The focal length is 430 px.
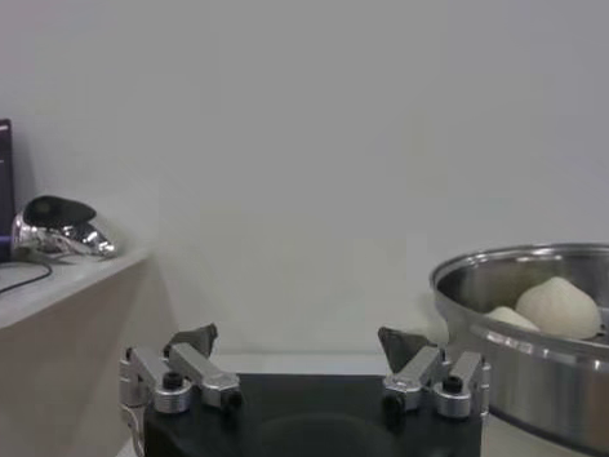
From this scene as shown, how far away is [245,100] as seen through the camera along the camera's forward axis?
2.372 feet

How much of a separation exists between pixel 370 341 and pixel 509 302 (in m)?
0.302

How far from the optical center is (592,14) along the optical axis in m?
0.623

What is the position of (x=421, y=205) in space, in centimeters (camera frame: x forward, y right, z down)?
(70.1, 18.9, -3.7)

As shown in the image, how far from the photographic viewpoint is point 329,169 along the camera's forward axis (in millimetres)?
716

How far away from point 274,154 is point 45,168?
0.460 meters

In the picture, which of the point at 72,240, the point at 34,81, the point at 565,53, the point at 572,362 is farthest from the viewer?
the point at 34,81

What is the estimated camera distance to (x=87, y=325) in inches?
32.78

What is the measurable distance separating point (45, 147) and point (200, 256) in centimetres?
37.5

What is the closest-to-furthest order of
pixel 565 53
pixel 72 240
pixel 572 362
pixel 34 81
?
pixel 572 362
pixel 565 53
pixel 72 240
pixel 34 81

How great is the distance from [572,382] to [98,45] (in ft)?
2.770

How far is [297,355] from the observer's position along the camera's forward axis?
2.487 feet

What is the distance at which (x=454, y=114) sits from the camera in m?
0.673

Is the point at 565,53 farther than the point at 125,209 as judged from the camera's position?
No

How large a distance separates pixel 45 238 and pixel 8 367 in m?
0.382

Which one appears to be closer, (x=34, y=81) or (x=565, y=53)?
(x=565, y=53)

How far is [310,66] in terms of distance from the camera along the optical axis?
0.699 m

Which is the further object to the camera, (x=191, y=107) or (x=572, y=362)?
(x=191, y=107)

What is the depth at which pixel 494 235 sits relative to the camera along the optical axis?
0.689 m

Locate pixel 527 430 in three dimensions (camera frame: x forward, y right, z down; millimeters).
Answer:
(294, 152, 138)

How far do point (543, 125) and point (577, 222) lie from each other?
15.6 centimetres

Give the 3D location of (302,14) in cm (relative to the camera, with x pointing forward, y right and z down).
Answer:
(68.9, -0.4, -34.7)

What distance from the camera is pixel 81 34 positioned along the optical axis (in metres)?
0.756
